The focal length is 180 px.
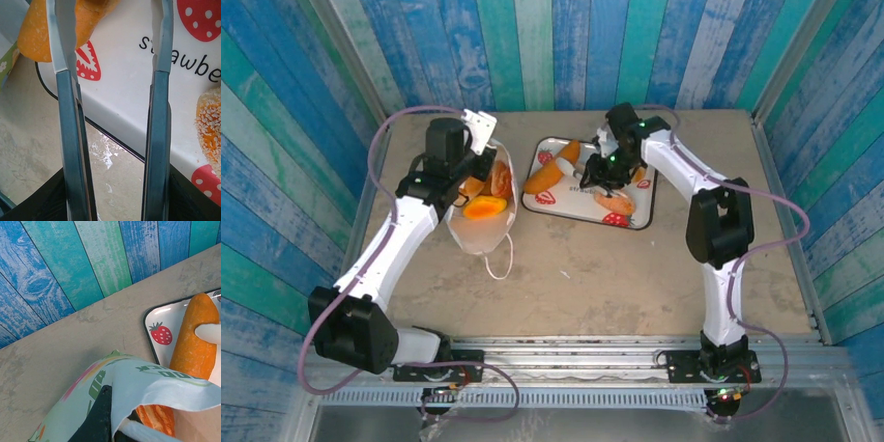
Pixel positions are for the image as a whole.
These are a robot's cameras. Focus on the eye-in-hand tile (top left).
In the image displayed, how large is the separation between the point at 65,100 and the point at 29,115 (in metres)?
0.25

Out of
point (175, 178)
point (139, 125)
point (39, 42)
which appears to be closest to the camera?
point (175, 178)

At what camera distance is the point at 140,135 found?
0.20 m

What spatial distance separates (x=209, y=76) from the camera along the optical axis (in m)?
0.14

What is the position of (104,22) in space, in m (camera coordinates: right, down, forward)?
(-0.006, -0.090, 0.182)

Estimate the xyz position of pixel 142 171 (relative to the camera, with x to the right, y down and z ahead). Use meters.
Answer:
(0.037, 0.071, 0.210)

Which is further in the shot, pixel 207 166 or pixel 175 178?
pixel 207 166

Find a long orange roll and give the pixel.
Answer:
(46, 32)

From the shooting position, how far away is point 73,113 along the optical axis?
0.251 feet

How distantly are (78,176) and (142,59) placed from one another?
0.431ft

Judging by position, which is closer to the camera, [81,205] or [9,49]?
[81,205]

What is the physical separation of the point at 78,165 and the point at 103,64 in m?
0.14

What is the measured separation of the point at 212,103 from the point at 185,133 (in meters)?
0.05

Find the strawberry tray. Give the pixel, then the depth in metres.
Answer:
(124, 92), 0.192 metres

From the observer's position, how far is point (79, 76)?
0.22m

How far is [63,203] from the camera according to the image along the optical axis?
7.5 centimetres

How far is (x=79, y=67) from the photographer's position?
8.47 inches

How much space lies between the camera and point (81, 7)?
131mm

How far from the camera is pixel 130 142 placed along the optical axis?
19.9 cm
